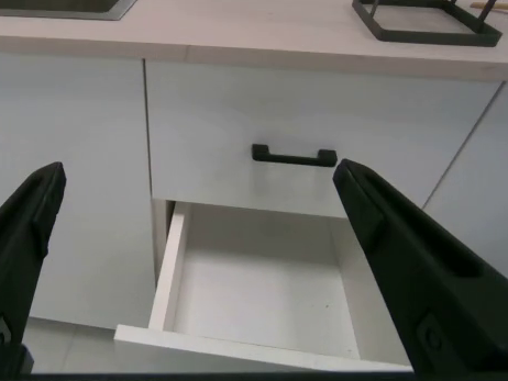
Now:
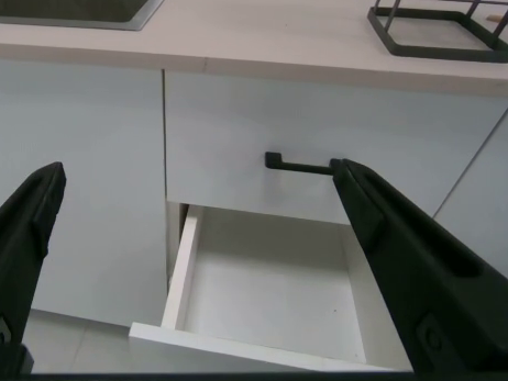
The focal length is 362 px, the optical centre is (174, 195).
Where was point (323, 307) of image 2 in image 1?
[315, 303]
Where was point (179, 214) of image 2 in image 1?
[165, 212]
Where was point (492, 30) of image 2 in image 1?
[476, 15]
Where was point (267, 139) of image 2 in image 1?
[254, 131]
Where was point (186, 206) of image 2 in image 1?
[172, 203]
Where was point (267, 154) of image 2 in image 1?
[254, 146]
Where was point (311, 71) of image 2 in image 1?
[297, 58]
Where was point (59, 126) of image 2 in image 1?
[38, 122]
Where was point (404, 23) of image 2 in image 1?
[389, 10]
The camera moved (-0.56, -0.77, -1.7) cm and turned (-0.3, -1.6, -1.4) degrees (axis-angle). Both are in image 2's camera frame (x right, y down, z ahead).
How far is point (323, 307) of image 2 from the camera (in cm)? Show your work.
In image 1: (315, 303)
Lens distortion: small
Without the rotation = (315, 303) rotated by (0.3, 1.6, 1.4) degrees = (324, 306)
Parallax in x = 324 - 323 = 1 px, too small to triangulate
Depth by eye ≈ 61.8 cm
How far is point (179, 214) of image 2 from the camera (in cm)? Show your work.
In image 1: (165, 212)
Lens distortion: small
Without the rotation = (165, 212) rotated by (0.3, 1.6, 1.4) degrees = (175, 210)
Parallax in x = 175 - 179 = -4 px, too small to triangulate
Depth by eye ≈ 58.1 cm
